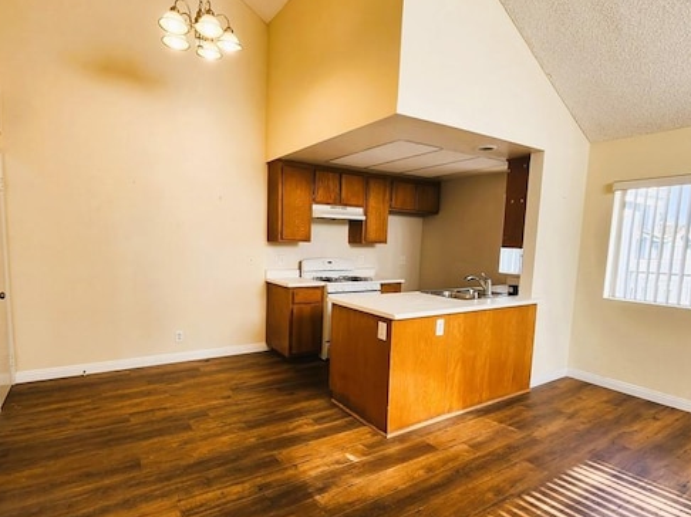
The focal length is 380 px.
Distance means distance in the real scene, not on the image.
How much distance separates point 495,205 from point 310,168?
101 inches

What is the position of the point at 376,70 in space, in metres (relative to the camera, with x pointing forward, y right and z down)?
(2.77, 0.20, -1.32)

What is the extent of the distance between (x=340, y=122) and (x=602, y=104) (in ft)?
7.84

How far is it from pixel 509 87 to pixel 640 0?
0.86 m

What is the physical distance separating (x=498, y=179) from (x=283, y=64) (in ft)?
10.3

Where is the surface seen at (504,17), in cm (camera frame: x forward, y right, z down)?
(313, 121, -185)

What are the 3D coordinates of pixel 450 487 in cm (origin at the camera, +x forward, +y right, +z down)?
(219, 60, 135)

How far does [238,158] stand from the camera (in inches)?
170

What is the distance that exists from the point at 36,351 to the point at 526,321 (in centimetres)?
460

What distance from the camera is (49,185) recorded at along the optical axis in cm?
329

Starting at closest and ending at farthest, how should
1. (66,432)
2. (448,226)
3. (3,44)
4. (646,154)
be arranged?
(66,432)
(3,44)
(646,154)
(448,226)

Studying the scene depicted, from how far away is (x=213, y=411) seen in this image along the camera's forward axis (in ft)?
9.69

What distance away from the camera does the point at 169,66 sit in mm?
3818

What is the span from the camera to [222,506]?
190 centimetres

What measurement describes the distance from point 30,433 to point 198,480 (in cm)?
141

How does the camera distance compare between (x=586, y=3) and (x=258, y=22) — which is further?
(x=258, y=22)

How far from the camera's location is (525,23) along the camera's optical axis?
3162 mm

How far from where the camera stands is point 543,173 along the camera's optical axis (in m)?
3.68

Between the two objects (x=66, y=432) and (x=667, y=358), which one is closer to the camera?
(x=66, y=432)

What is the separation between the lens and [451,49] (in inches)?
111

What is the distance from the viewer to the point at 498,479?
230 cm

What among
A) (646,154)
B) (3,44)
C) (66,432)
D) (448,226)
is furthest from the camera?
(448,226)

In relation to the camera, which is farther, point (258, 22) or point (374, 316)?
point (258, 22)
